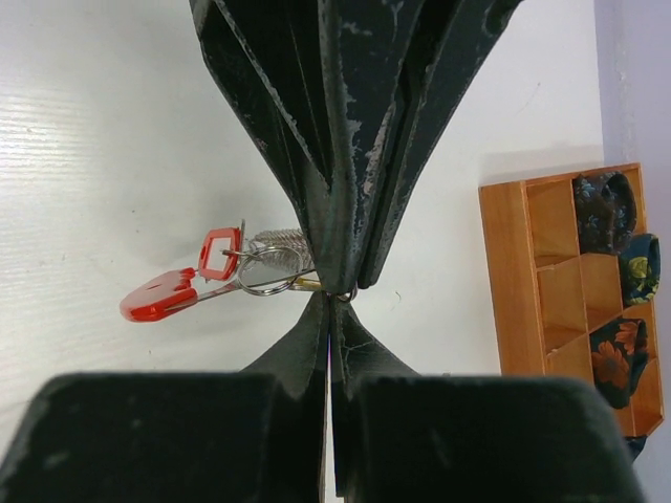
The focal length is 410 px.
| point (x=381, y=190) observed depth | 94 millimeters. |
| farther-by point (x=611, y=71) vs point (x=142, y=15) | 304 millimeters. |
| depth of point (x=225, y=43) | 102 millimeters. |
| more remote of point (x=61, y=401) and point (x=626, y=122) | Point (x=626, y=122). |
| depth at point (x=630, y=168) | 493 millimeters. |
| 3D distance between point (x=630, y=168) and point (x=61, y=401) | 609 millimeters. |
